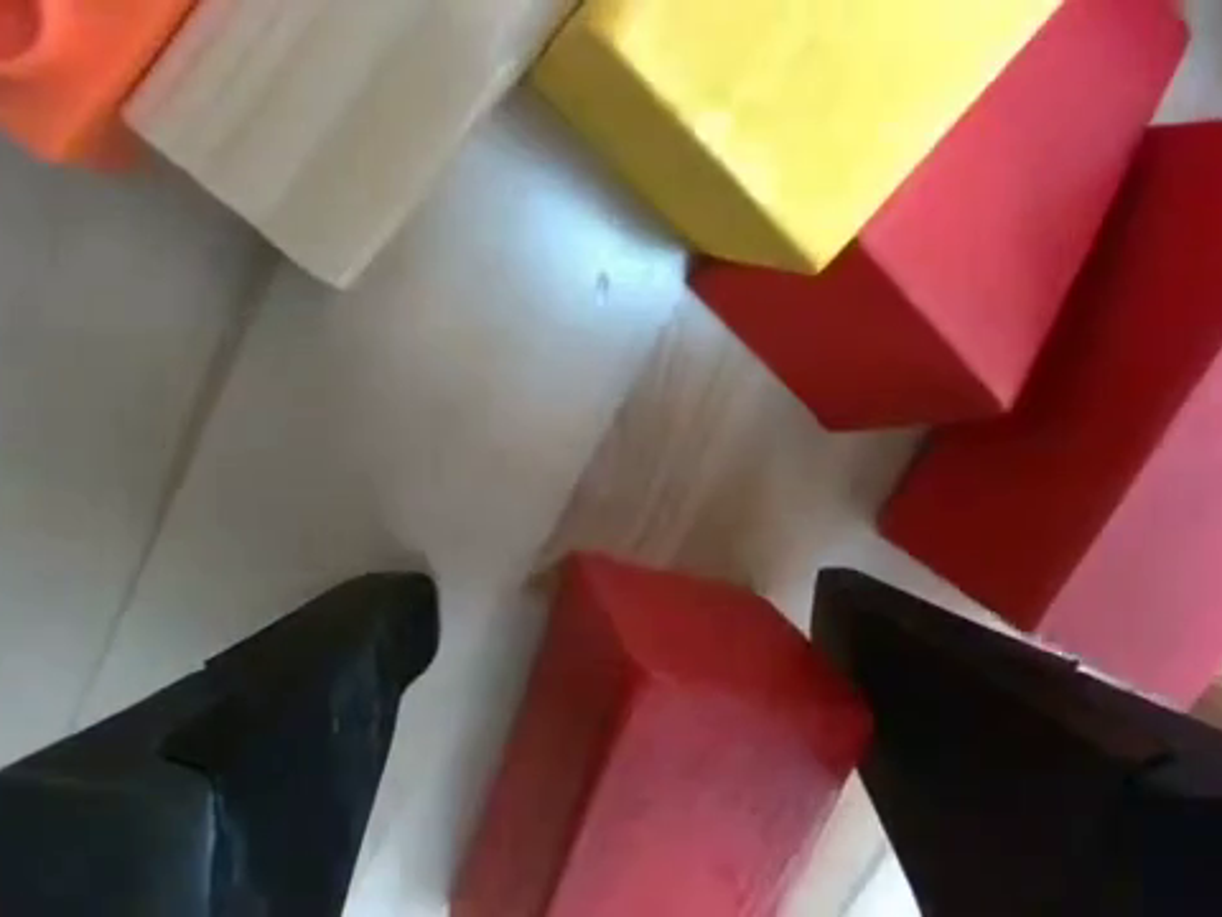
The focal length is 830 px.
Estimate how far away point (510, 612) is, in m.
0.106
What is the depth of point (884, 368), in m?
0.090
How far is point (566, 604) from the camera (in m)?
0.102
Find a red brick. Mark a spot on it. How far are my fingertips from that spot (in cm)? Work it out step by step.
Where the fingertips would meet: at (622, 607), depth ≈ 10.9 cm
Red brick: at (665, 739), depth ≈ 8.2 cm
Ahead = object depth - fingertip depth = 8.2 - 10.9 = -2.7 cm
Right of the fingertips ≈ 0.2 cm
Down from the fingertips ≈ 0.9 cm
Straight-line distance = sqrt(ahead^2 + right^2 + down^2) = sqrt((-2.7)^2 + 0.2^2 + 0.9^2) = 2.9 cm
